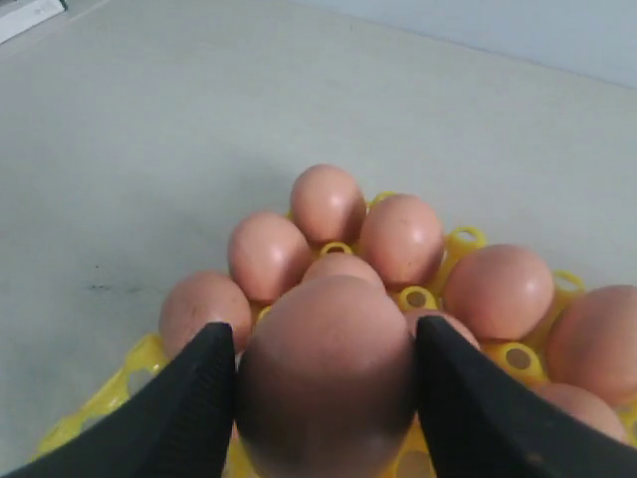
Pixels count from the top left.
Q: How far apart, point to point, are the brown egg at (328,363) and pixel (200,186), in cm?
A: 28.7 cm.
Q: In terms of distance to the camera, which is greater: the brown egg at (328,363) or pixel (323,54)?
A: Pixel (323,54).
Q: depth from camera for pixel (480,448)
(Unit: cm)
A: 7.8 cm.
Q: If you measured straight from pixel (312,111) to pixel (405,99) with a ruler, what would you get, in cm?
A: 7.7 cm.
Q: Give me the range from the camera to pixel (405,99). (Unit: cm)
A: 40.0 cm.
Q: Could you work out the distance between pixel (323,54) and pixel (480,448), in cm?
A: 42.6 cm.
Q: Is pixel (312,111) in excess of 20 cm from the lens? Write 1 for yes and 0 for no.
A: 1
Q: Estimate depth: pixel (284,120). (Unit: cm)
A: 40.5 cm.
